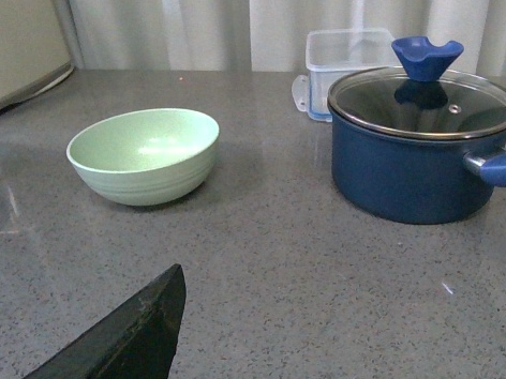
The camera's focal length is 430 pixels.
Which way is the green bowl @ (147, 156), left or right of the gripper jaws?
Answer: To line up with the green bowl @ (147, 156), the gripper must shift left.
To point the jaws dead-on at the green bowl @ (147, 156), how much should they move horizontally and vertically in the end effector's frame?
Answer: The in-plane displacement from the gripper axis to the green bowl @ (147, 156) amounts to 19.0 cm left and 13.5 cm down.
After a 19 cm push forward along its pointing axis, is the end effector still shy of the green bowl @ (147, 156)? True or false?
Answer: True
